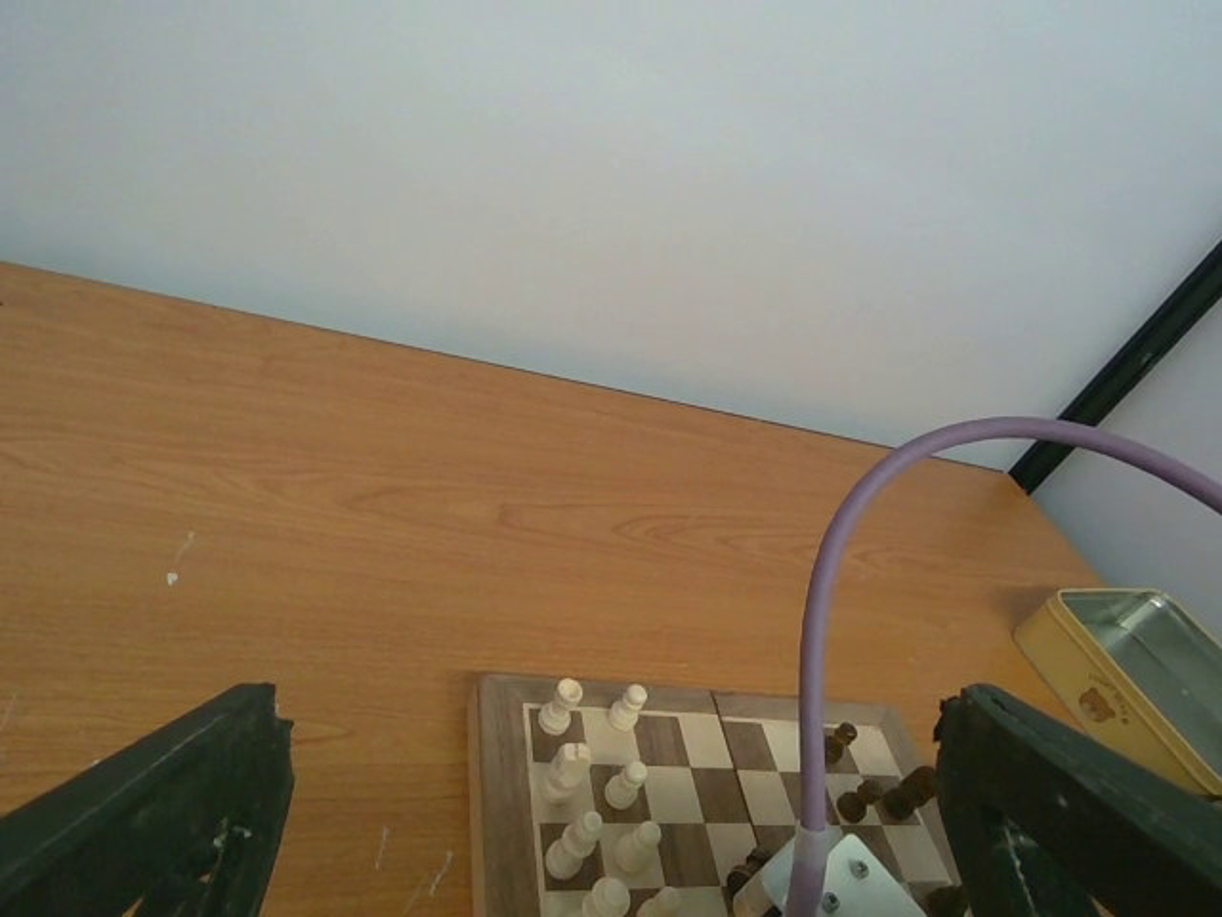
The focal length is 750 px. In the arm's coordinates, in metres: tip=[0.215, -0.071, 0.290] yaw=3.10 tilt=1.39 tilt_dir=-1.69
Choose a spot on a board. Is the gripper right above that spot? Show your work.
Board: at (718, 753)
Where the gripper would land: below the picture
Error right in the picture ≈ 0.164 m
Error up in the picture ≈ 0.187 m
Picture right, in the arm's axes = (cos(yaw), sin(yaw)) = (cos(3.10), sin(3.10)) = (-0.999, 0.042)
Picture up, in the arm's axes = (-sin(yaw), cos(yaw)) = (-0.042, -0.999)
Move = error right × picture right + error up × picture up = 0.164 × (-0.999, 0.042) + 0.187 × (-0.042, -0.999) = (-0.172, -0.180) m
Target = tip + move = (0.215, -0.071) + (-0.172, -0.180) = (0.043, -0.251) m
Length of the move = √((-0.172)² + (-0.180)²) = 0.249 m
Lined up (within 0.02 m)? 0.249 ≥ 0.02, so no
